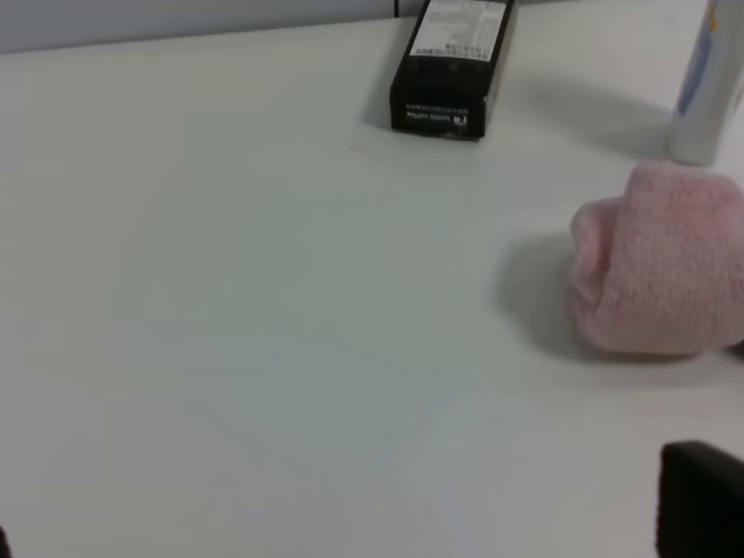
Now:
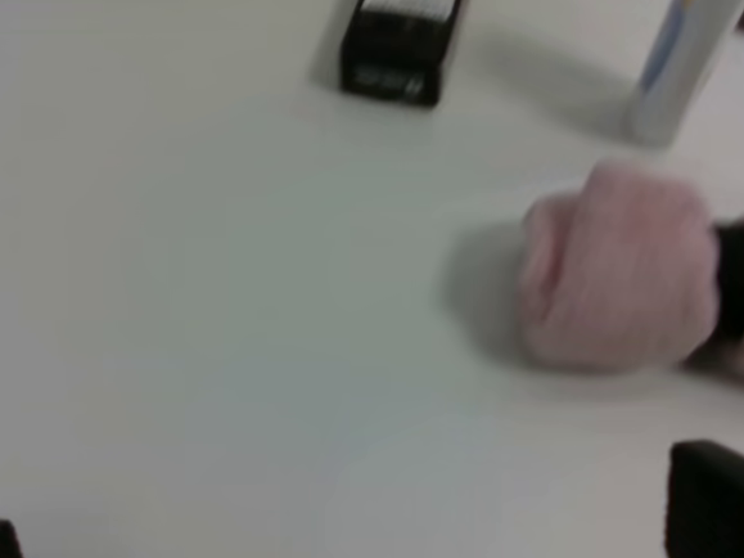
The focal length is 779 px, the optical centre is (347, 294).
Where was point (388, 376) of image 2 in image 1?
[447, 372]
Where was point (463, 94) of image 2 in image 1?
[507, 128]
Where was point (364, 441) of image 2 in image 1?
[426, 431]
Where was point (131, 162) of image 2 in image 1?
[204, 196]
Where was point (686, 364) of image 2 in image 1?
[740, 351]
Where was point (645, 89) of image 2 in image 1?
[681, 113]
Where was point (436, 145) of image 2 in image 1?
[484, 172]
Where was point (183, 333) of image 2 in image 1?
[252, 339]
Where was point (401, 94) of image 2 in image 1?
[448, 128]
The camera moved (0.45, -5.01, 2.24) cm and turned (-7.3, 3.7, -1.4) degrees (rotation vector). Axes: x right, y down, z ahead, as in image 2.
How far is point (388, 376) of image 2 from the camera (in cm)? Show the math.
In image 1: (447, 372)
Lens distortion: small
Corrected for the turn = (447, 372) rotated by (7.3, -3.7, 1.4) degrees = (395, 274)
Parallax in y = 274 - 376 = -102 px
Pixels from centre = 274 - 294 = -20 px
Depth = (focal length * move down - pixels from centre * move ahead) / parallax = (779 * (-5.01) - (-20) * 2.24) / (-102) = (-3902.79 - (-44.8)) / (-102) = -3857.99 / (-102) = 37.8 cm
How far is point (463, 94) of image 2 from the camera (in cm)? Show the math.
In image 1: (507, 128)
Lens distortion: small
Corrected for the turn = (507, 128) rotated by (7.3, -3.7, 1.4) degrees = (465, 27)
Parallax in y = 27 - 94 = -67 px
Pixels from centre = 27 - 294 = -267 px
Depth = (focal length * move down - pixels from centre * move ahead) / parallax = (779 * (-5.01) - (-267) * 2.24) / (-67) = (-3902.79 - (-598.08)) / (-67) = -3304.71 / (-67) = 49.3 cm
